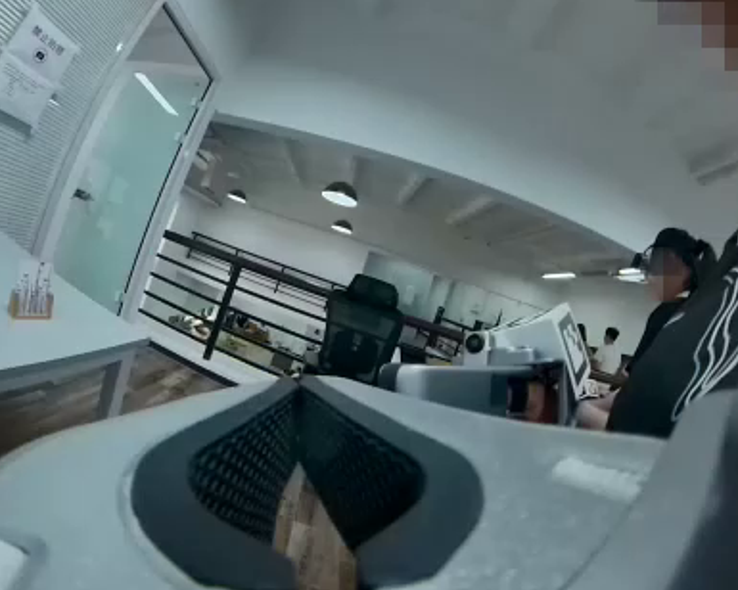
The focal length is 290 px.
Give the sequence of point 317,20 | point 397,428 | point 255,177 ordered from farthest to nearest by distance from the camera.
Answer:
point 255,177 → point 317,20 → point 397,428

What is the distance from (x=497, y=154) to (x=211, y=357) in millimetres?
2997

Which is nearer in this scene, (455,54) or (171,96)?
(171,96)

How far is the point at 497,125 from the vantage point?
7.355 ft

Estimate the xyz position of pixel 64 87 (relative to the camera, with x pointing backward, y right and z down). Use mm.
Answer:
(-642, -1389, -922)

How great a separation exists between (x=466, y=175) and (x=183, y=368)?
277.4cm

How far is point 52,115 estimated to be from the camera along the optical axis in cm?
66.2

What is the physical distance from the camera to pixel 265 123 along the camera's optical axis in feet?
6.66

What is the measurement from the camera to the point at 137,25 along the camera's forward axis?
820 millimetres

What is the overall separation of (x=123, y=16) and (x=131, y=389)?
2.25 m

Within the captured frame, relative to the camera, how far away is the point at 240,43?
1776mm

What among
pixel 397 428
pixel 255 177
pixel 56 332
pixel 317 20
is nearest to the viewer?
pixel 397 428

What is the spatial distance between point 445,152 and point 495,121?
61.0cm

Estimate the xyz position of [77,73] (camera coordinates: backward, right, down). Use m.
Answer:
(-0.669, -1.359, -1.017)

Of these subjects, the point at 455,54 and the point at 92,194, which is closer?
the point at 92,194

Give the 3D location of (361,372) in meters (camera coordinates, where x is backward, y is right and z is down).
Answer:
(-1.888, -0.041, 0.499)

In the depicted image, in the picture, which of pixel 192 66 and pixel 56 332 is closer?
pixel 56 332

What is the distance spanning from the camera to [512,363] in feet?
0.74

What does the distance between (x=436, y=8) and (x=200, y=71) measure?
216.1cm

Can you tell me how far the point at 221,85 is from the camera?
1.83 metres

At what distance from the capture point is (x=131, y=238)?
176.5 cm

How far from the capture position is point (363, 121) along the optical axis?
6.909 ft

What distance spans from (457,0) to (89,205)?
144.44 inches
